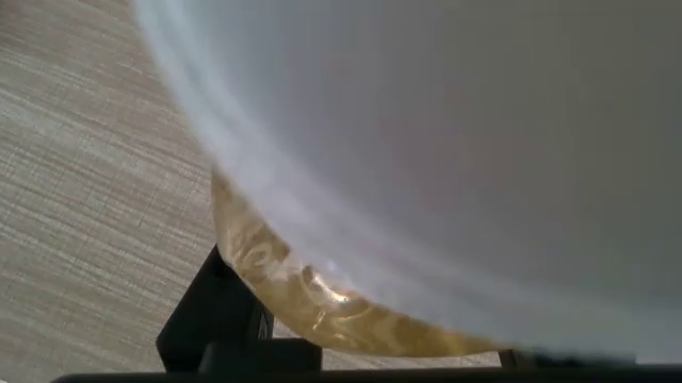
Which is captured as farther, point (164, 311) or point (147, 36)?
point (147, 36)

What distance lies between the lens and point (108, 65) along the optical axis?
0.683 feet

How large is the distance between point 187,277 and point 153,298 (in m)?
0.02

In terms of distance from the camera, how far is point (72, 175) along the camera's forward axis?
193mm

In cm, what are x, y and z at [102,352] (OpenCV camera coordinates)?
(-11.8, 8.1, 17.3)

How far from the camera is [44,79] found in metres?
0.21

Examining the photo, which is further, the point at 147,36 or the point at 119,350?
the point at 147,36

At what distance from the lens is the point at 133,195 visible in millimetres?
190

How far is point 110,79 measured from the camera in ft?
0.68

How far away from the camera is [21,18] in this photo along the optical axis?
218 mm

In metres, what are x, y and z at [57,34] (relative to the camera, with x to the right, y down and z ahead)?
(-0.176, -0.098, 0.214)

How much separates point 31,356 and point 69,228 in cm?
6.5

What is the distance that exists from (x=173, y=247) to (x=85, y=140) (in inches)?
3.28

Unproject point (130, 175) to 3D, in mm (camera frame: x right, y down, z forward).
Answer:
(-116, -9, 192)

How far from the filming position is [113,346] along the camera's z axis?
17.3cm

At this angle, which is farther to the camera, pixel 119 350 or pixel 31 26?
pixel 31 26

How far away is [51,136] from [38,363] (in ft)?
0.40

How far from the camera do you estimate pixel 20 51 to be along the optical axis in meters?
0.21

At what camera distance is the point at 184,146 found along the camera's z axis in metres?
0.20

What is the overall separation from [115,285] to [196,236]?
4.8 centimetres

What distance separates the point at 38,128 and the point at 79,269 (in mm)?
89
